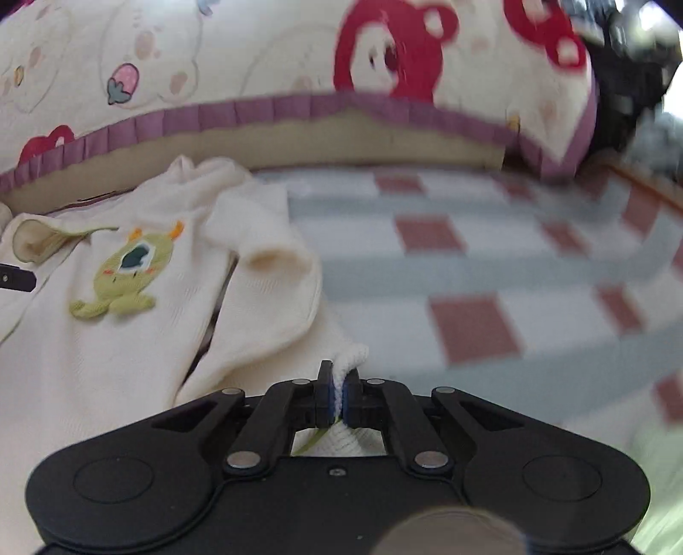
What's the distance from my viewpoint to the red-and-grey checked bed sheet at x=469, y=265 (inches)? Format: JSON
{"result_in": 11.7}
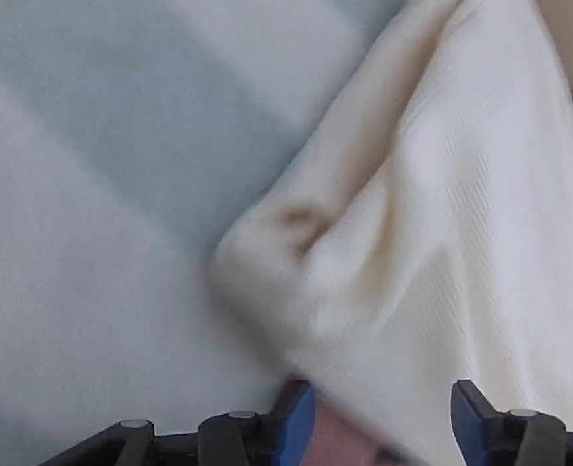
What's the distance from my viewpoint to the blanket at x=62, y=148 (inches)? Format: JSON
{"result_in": 5.0}
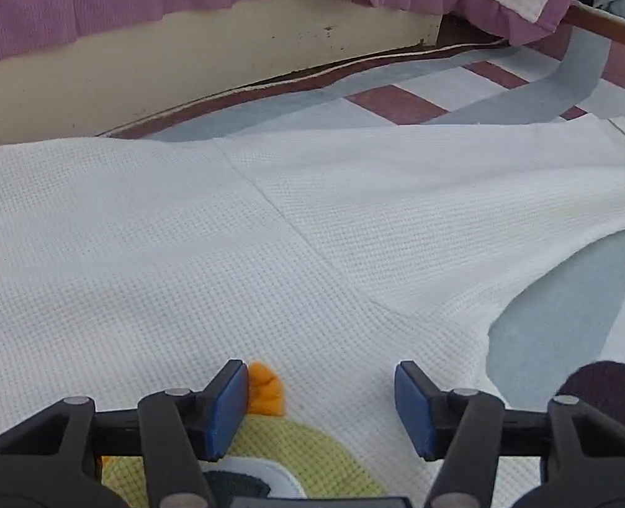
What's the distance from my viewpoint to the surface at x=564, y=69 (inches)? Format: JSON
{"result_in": 21.9}
